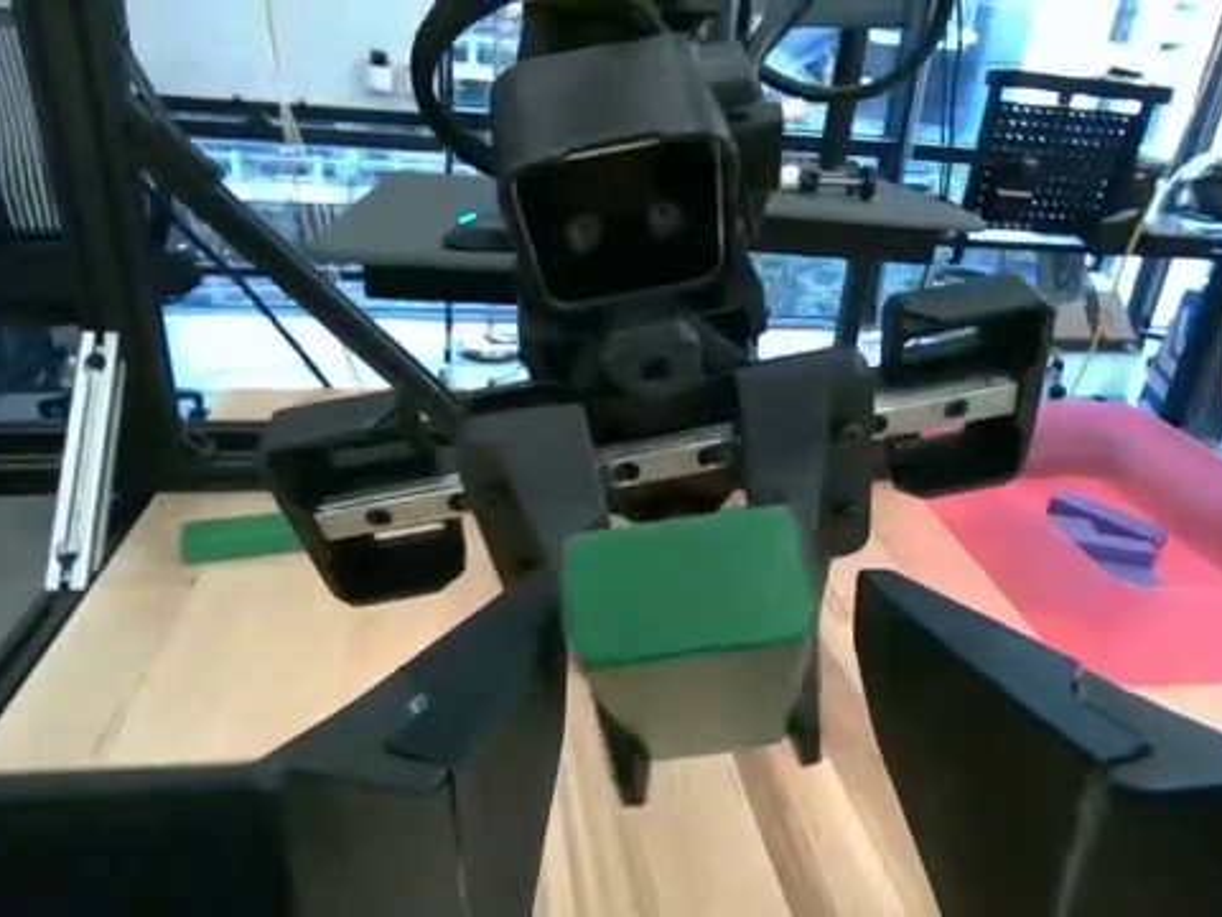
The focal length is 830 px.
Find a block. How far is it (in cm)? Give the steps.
Location: (686, 589)
Edge pixels: (576, 655), (815, 616)
Span in pixels = √((815 − 576)² + (655 − 616)²) = 242 px
Real span ≈ 2.4 cm
Depth = focal length × real span / span in pixels = 830 × 2.4 / 242 = 8.2 cm
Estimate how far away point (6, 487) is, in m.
0.512
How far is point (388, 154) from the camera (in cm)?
269.1
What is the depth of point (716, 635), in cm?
8.4
